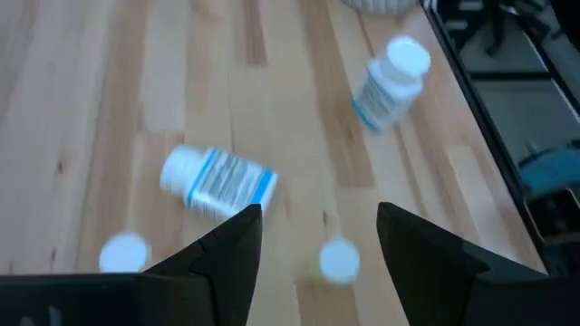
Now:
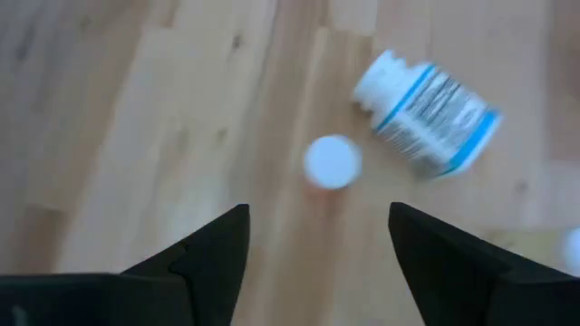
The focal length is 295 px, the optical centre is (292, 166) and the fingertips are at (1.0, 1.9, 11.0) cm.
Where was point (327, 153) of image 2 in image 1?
[120, 250]
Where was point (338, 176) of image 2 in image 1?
[131, 266]
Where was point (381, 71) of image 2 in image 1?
[174, 164]
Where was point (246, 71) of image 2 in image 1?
[73, 189]
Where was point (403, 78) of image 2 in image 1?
[194, 165]
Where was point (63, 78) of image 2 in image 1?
out of view
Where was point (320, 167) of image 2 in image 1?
[111, 262]
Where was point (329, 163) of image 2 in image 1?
[120, 258]
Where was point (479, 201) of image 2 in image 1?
[293, 239]
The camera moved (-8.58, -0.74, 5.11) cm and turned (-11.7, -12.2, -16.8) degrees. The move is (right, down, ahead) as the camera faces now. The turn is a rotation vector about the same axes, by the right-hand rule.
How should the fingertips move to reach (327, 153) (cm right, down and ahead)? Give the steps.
In image 1: (120, 250)
Lens distortion: small
Corrected for the turn = (120, 250) rotated by (11.7, 12.2, 16.8) degrees = (191, 145)
Shift in x = 191 - 327 = -136 px
Pixels from centre = 191 - 292 = -101 px
Depth = (focal length · move right - pixels from centre · move ahead) / shift = (295 · (-8.58) - (-101) · 5.11) / (-136) = (-2531.1 - (-516.11)) / (-136) = -2014.99 / (-136) = 14.8 cm
Right of the camera = (x - centre x) · depth / focal length = (327 - 292) · 14.8 / 295 = 1.8 cm
Down from the camera = (y - centre y) · depth / focal length = (153 - 166) · 14.8 / 295 = -0.7 cm
From the fingertips = (right, down, depth) - fingertips = (1.8, -0.7, 14.8) - (1.0, 1.9, 11.0) = (0.8, -2.6, 3.8) cm
Between the fingers? no
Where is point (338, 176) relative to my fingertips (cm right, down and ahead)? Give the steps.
In image 1: (131, 266)
Lens distortion: small
Corrected for the turn = (131, 266) rotated by (11.7, 12.2, 16.8) degrees = (197, 162)
Shift in x = 197 - 338 = -141 px
Pixels from centre = 197 - 292 = -95 px
Depth = (focal length · move right - pixels from centre · move ahead) / shift = (295 · (-8.58) - (-95) · 5.11) / (-141) = (-2531.1 - (-485.45)) / (-141) = -2045.65 / (-141) = 14.5 cm
Right of the camera = (x - centre x) · depth / focal length = (338 - 292) · 14.5 / 295 = 2.3 cm
Down from the camera = (y - centre y) · depth / focal length = (176 - 166) · 14.5 / 295 = 0.5 cm
From the fingertips = (right, down, depth) - fingertips = (2.3, 0.5, 14.5) - (1.0, 1.9, 11.0) = (1.3, -1.4, 3.5) cm
Between the fingers? no
